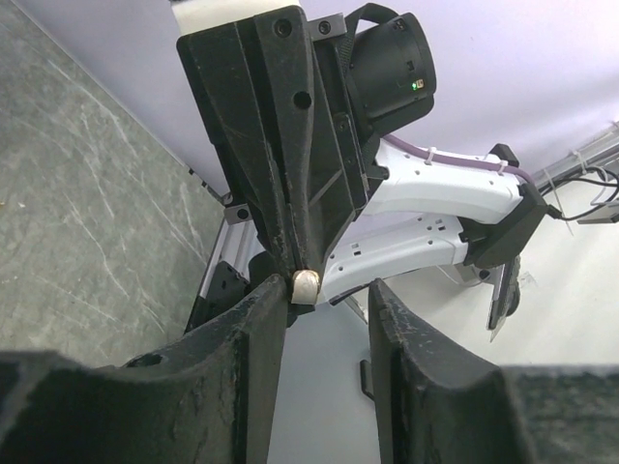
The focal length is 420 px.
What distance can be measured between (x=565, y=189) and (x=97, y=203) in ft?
2.427

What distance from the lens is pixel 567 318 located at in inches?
45.85

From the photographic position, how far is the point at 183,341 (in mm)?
89

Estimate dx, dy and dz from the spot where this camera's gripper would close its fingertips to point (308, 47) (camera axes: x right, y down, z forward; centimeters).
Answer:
(-0.7, -9.6, 2.8)

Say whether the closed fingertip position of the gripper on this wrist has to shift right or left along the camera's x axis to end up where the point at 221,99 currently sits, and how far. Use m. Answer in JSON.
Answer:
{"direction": "left", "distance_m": 0.044}

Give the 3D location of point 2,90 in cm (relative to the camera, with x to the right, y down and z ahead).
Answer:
(-32.8, -15.2, 47.3)

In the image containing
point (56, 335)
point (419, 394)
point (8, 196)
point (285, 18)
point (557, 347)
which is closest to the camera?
point (419, 394)

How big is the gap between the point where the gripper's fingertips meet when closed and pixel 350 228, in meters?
0.354

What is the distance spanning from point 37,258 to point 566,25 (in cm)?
74.0

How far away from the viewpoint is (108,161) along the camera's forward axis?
552mm

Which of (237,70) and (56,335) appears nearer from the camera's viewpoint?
(237,70)

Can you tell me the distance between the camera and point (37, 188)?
1.464ft

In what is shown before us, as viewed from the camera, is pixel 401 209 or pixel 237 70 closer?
pixel 237 70

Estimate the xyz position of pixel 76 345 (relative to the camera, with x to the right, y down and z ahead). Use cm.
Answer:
(-21.1, 10.4, 39.6)

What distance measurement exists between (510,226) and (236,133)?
358 mm

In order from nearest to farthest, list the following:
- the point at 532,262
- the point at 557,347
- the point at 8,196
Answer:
the point at 8,196, the point at 532,262, the point at 557,347

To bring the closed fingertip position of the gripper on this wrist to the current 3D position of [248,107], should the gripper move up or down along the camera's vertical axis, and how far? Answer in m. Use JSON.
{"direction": "up", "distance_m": 0.071}

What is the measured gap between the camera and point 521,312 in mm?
1155

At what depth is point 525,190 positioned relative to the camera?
421 mm

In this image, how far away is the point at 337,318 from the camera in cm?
86.7

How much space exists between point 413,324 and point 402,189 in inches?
10.95

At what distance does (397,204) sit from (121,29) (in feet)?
1.641

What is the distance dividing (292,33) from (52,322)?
348 mm

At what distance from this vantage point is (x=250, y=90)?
0.588 ft

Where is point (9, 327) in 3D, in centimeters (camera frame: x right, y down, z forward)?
(-24.4, 7.8, 35.9)

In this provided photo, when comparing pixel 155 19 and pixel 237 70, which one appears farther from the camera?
pixel 155 19

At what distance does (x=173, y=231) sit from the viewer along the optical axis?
58.6 cm
